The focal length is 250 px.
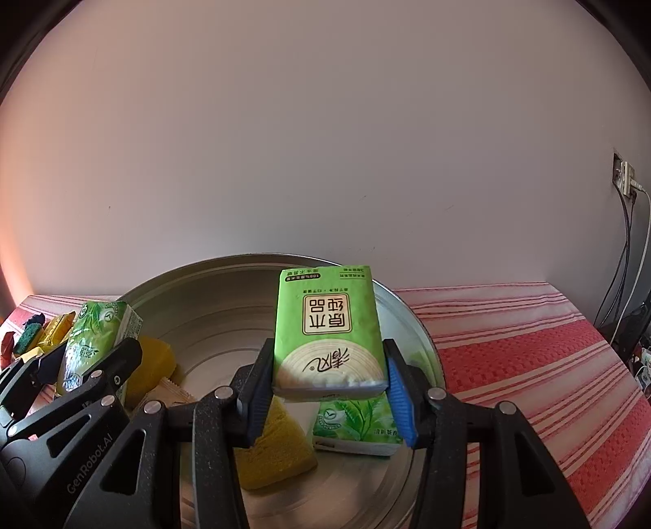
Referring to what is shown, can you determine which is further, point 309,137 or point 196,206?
point 196,206

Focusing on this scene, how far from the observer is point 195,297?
0.234 metres

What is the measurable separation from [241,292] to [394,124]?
23.5 centimetres

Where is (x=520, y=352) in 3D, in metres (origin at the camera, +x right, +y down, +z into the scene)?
(0.208, 0.077, 0.203)

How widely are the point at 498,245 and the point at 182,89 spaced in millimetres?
440

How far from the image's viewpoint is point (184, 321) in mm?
228

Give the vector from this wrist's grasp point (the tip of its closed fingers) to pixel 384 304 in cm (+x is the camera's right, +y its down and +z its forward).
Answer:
(4.2, -1.8, 5.7)

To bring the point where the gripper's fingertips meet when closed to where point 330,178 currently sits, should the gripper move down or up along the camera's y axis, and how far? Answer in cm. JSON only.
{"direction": "up", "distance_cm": 14.2}

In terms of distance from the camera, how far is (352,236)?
280 millimetres

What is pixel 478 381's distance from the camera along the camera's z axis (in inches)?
7.16

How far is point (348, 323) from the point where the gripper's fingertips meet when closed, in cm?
2.9

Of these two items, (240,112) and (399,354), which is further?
(240,112)

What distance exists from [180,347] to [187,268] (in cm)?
7.9

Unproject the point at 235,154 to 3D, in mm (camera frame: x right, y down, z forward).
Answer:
(-96, -132, 228)

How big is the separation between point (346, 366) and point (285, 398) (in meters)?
0.031

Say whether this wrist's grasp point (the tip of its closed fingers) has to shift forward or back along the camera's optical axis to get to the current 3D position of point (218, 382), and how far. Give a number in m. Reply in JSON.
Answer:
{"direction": "forward", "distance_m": 0.060}

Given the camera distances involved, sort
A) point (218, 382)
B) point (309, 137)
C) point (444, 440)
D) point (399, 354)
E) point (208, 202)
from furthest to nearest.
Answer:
point (208, 202) > point (309, 137) > point (218, 382) > point (399, 354) > point (444, 440)

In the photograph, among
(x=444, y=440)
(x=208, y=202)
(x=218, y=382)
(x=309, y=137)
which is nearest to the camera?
(x=444, y=440)

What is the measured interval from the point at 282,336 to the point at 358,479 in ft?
0.338

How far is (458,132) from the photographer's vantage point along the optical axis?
21.4 cm

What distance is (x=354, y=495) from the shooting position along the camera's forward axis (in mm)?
108

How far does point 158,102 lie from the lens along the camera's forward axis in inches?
7.21

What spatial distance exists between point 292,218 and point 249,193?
0.182 ft

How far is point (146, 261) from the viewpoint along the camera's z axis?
28.6cm

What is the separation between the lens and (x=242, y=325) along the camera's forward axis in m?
0.243

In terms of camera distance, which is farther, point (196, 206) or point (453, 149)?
point (196, 206)

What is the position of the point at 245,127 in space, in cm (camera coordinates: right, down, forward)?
(-8.4, -15.7, 21.3)
